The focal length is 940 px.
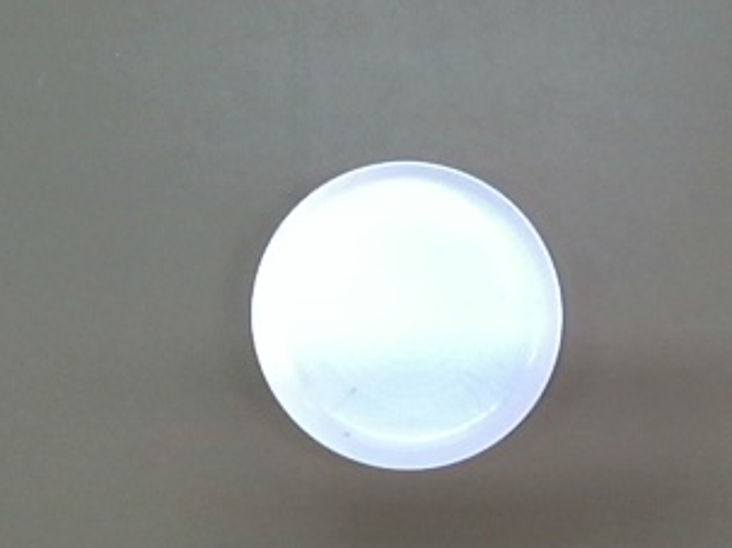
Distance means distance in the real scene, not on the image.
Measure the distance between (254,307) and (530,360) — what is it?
0.17m

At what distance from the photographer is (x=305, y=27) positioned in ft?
1.88

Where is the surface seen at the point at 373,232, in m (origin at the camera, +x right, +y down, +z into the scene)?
(0.005, -0.024, 0.568)

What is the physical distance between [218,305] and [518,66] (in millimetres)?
231

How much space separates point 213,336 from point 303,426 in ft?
0.26

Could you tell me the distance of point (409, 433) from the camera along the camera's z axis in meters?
0.57

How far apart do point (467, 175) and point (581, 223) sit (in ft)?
0.25

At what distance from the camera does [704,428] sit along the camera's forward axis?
56.3 centimetres

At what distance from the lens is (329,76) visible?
572mm

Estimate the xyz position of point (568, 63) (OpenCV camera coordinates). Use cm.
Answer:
(12.1, -12.4, 55.8)

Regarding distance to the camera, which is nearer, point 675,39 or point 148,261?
point 675,39

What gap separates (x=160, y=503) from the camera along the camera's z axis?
599 millimetres

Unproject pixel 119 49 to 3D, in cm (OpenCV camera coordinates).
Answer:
(-14.4, -13.1, 58.3)

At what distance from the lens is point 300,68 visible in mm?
574

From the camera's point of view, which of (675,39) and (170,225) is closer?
(675,39)

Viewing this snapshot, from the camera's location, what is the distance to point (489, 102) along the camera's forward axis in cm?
56.4

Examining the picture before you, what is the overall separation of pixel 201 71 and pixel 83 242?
0.415 ft

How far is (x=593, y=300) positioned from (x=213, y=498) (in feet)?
0.88

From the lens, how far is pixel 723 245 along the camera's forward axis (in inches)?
21.85

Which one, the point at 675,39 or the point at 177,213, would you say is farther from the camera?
the point at 177,213

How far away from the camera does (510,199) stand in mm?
566
